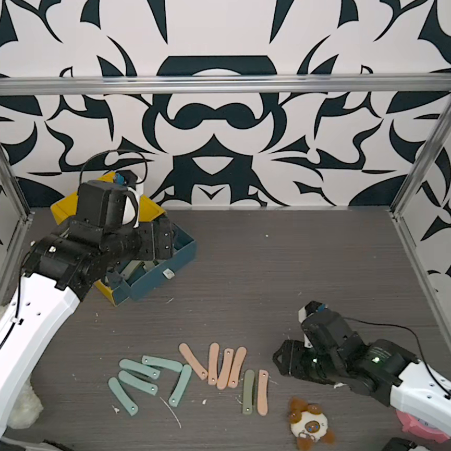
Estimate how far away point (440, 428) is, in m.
0.514
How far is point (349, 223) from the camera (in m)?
1.233
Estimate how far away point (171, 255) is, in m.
0.655
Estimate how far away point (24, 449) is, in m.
0.488
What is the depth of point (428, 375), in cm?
53.5
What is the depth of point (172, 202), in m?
1.256
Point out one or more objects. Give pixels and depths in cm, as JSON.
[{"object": "olive folding knife vertical", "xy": [247, 405], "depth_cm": 85.3}, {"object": "brown white plush puppy", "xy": [308, 424], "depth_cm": 79.9}, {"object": "mint folding knife", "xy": [181, 386], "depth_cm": 88.0}, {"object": "mint folding knife", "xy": [126, 364], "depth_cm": 90.7}, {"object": "mint folding knife", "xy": [132, 408], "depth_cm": 84.7}, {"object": "mint folding knife top", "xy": [175, 367], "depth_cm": 90.8}]
